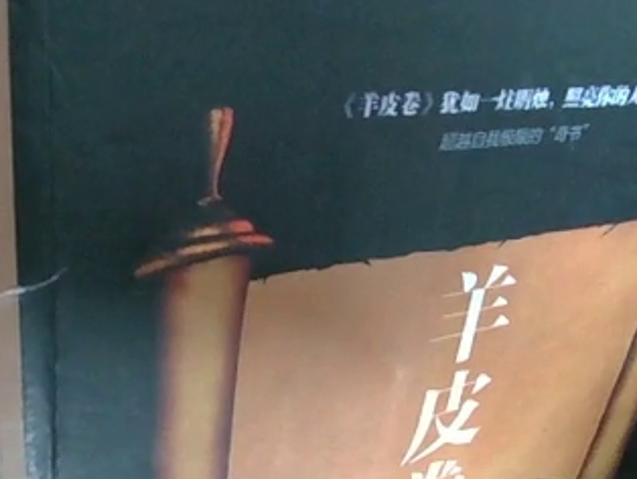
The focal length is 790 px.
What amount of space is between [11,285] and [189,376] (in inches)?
0.98

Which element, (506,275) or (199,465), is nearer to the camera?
(199,465)

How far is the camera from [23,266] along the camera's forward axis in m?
0.072

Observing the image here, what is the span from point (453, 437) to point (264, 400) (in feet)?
0.139

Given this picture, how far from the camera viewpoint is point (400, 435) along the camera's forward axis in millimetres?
120

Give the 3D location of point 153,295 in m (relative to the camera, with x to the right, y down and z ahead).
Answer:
(-0.018, 0.006, 0.082)

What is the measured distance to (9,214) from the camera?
7.0 centimetres

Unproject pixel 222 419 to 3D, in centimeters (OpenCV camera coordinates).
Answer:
(-1.2, 2.2, 9.5)

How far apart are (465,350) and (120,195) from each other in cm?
6.4

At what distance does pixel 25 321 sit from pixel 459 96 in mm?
57

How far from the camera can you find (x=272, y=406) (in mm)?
100

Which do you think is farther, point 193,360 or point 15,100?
point 193,360

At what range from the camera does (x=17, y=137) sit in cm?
6.8

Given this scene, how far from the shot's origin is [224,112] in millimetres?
80

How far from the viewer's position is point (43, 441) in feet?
0.259

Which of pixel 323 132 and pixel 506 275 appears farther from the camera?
pixel 506 275

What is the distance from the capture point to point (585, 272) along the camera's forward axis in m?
0.130
